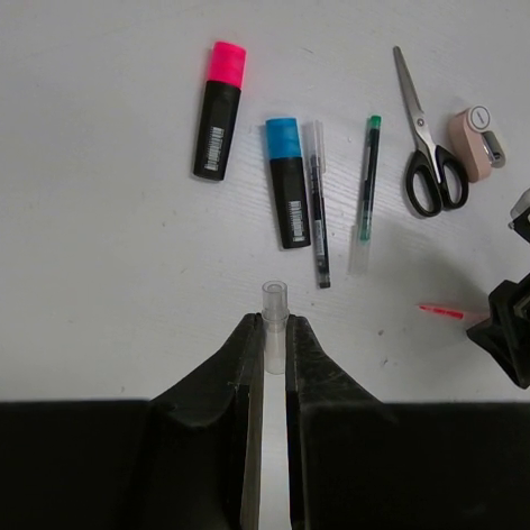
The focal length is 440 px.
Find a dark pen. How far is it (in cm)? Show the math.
Location: (313, 129)
Opposite edges: (312, 123), (325, 287)
Apparent span = sqrt((325 - 312)**2 + (287 - 123)**2) = 165 px
Real span ~ 14.0 cm
Distance from the camera = focal length * real span / apparent span = 440 * 14.0 / 165 = 37.3 cm
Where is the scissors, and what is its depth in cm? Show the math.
Location: (431, 157)
Opposite edges: (393, 52), (445, 209)
Apparent span = sqrt((445 - 393)**2 + (209 - 52)**2) = 165 px
Real span ~ 15.0 cm
Distance from the camera = focal length * real span / apparent span = 440 * 15.0 / 165 = 40.0 cm
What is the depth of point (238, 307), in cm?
35.4
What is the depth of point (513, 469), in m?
0.031
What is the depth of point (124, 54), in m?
0.326
